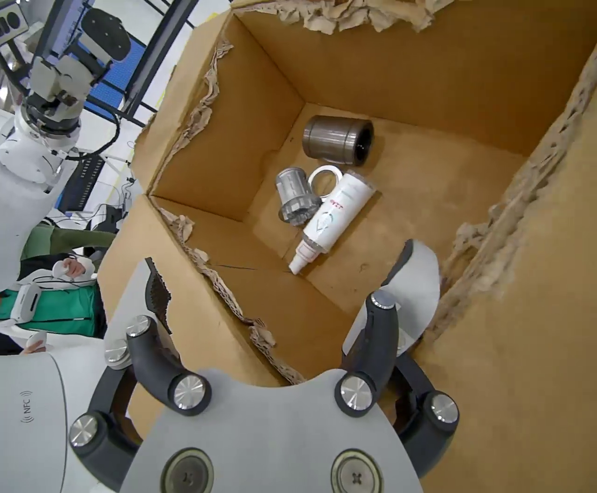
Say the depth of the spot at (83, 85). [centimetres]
25.5
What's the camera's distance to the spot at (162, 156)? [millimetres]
262
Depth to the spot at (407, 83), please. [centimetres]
18.1
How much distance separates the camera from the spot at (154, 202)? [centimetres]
25.6
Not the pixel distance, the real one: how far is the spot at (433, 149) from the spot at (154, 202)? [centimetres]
31.4
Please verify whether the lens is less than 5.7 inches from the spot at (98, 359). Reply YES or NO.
NO.
